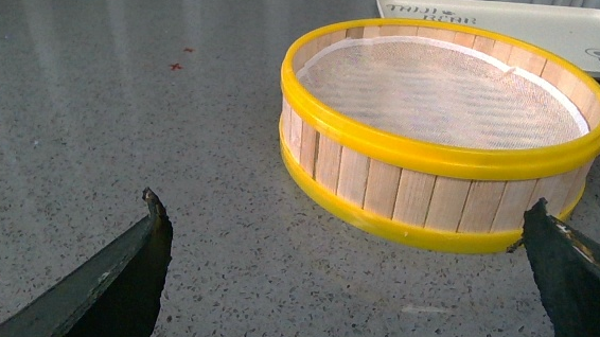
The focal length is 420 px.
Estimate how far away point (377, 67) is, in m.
0.379
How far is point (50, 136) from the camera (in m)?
0.318
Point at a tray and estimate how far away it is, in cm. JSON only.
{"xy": [589, 37], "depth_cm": 59.5}
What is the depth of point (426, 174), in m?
0.212
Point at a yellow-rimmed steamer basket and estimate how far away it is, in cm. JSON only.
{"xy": [416, 192], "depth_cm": 21.9}
